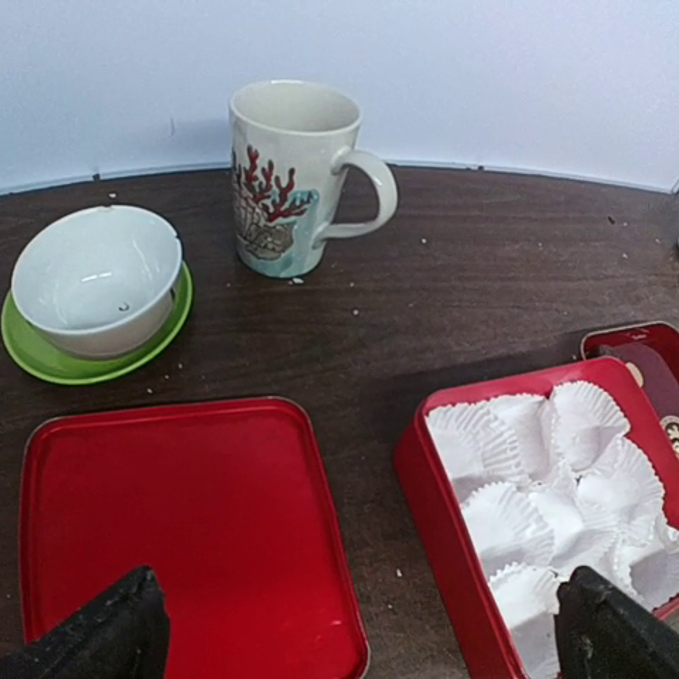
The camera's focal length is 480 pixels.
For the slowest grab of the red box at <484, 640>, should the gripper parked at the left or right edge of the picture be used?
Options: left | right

left

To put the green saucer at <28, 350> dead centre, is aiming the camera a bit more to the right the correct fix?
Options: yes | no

no

